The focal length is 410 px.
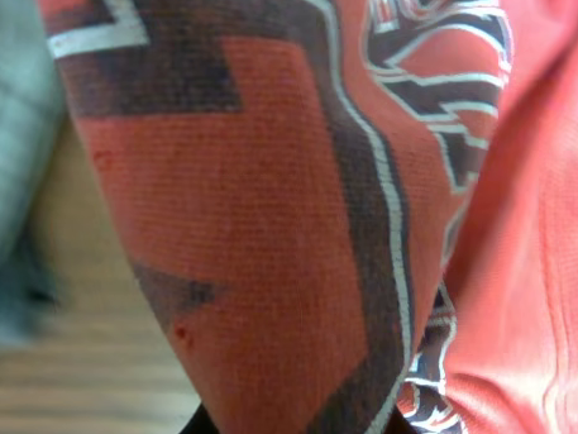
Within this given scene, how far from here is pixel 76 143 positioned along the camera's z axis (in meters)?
0.17

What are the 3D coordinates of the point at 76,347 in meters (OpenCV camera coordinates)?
(-0.089, 0.055, 0.174)

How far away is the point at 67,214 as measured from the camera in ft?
0.57

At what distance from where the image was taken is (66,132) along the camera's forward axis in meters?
0.17

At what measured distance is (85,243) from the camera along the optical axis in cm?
17.3

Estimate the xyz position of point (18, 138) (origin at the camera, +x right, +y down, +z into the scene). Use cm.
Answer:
(-9.8, -2.8, 15.0)

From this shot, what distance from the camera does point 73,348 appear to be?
0.569 feet

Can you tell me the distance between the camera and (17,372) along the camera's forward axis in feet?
0.57

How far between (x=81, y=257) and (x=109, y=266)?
12 millimetres

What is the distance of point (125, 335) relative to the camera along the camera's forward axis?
17.4 cm

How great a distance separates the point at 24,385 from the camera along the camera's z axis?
0.570 feet

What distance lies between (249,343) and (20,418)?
170 mm

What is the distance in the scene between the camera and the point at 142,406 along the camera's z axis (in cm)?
17.4

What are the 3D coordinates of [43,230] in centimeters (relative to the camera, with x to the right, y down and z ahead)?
(-10.2, 0.6, 17.2)

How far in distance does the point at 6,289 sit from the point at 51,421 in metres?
0.06
